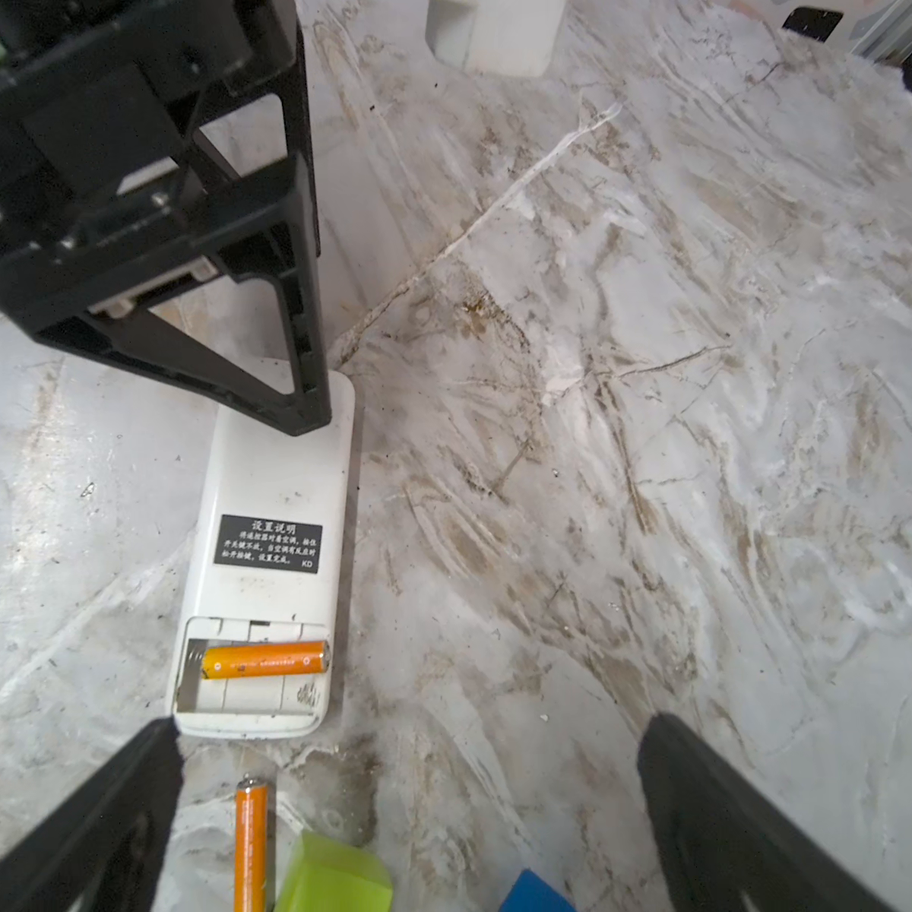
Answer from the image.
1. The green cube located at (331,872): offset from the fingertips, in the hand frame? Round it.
left 2 centimetres, then down 9 centimetres, then forward 2 centimetres
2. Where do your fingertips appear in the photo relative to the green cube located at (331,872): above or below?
above
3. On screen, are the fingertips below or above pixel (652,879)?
above
